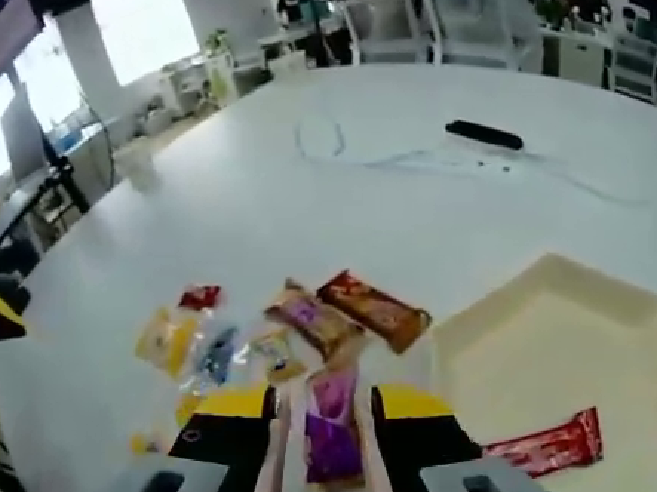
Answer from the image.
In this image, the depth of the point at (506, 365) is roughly 17 cm.
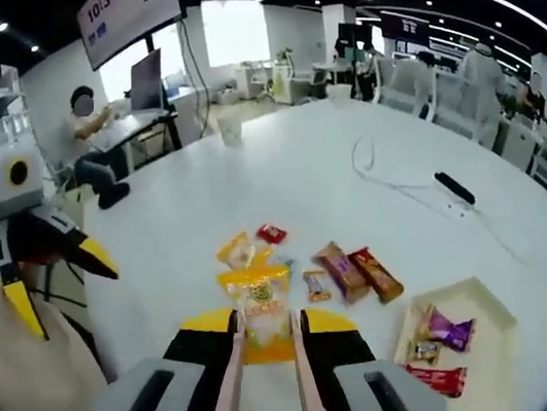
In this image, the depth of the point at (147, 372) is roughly 5 cm.
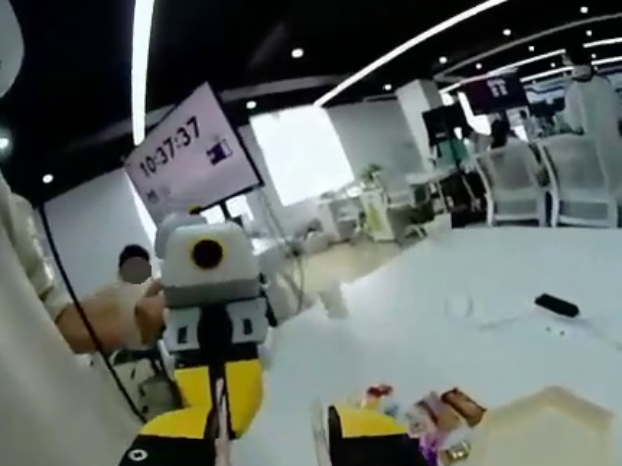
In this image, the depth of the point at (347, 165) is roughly 570 cm.
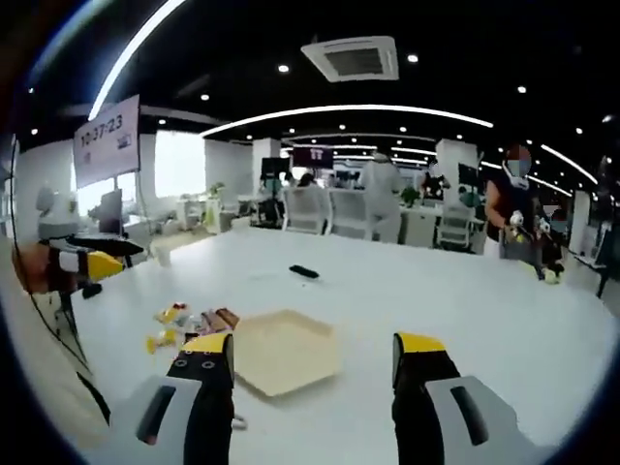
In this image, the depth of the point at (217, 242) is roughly 102 cm.
